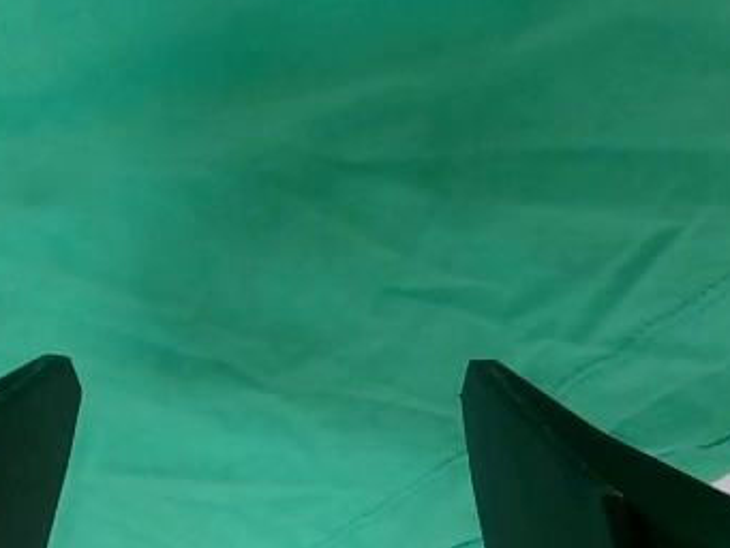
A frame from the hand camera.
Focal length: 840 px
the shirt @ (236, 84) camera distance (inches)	5.6
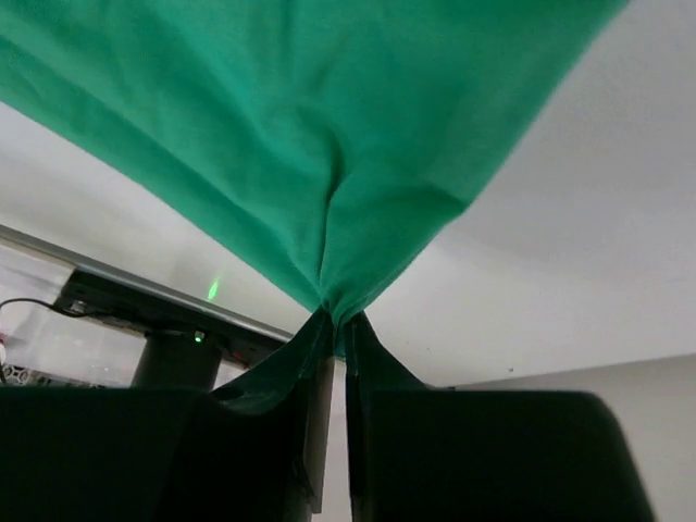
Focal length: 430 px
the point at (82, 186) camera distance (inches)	8.3
